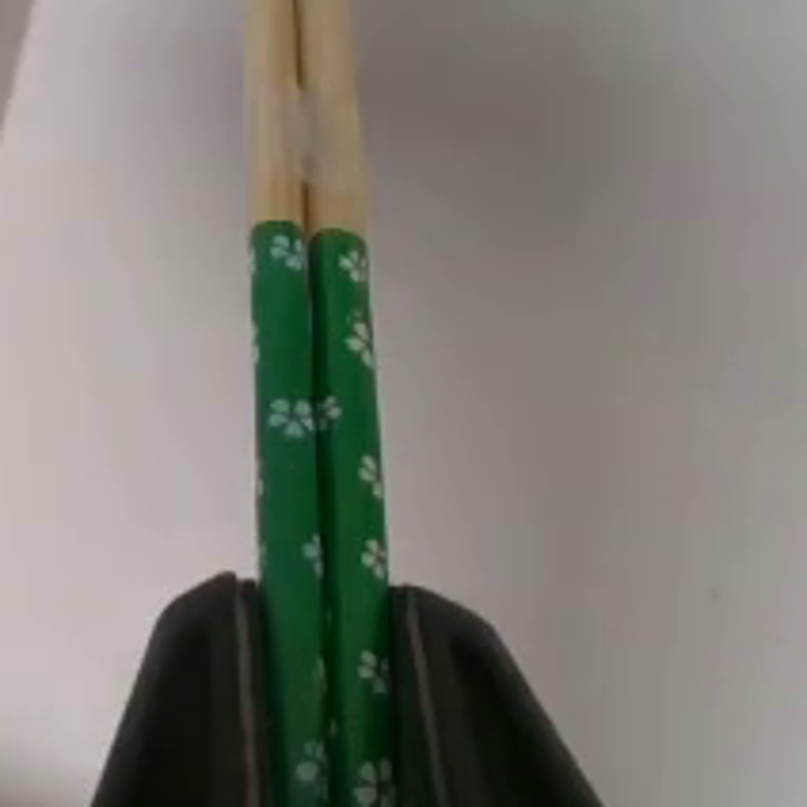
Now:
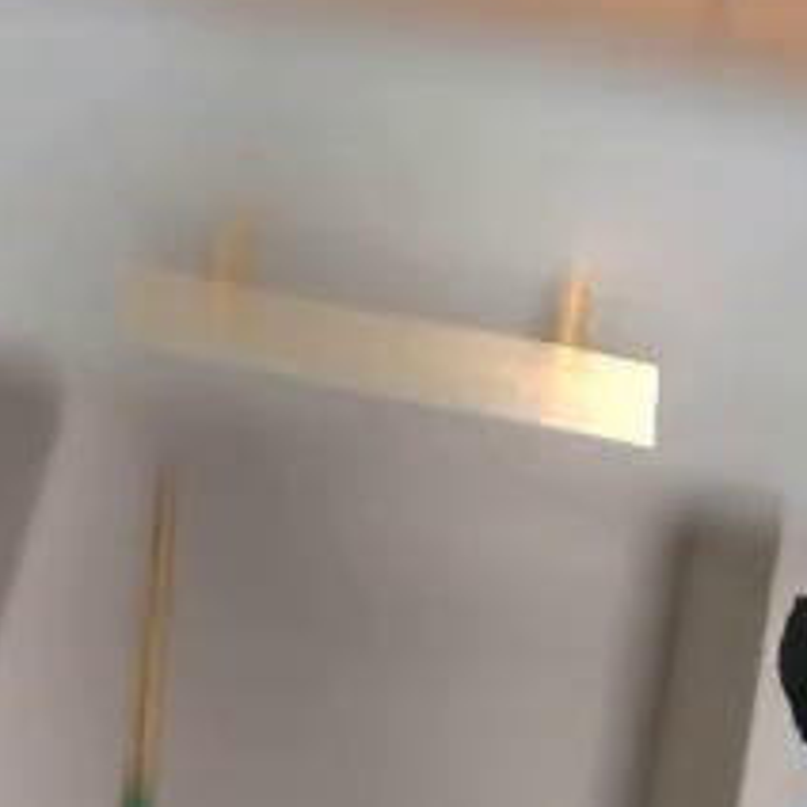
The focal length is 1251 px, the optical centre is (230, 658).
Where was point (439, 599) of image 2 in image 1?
out of view
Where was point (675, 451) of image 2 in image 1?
out of view
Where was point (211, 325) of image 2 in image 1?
out of view
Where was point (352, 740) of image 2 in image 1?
[803, 73]
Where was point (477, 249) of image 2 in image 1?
out of view
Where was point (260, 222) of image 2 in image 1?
out of view
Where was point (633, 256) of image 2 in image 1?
out of view
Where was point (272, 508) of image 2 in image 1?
out of view
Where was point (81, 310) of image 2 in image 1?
out of view
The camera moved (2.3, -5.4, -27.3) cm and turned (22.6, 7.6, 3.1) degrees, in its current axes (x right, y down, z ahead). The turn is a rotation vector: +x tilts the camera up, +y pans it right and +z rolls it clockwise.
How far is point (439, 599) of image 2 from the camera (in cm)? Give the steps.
In image 1: out of view, so can't triangulate
Depth by eye ≈ 58.1 cm
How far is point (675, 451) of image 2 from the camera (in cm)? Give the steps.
In image 1: out of view, so can't triangulate
Depth by eye ≈ 37.7 cm
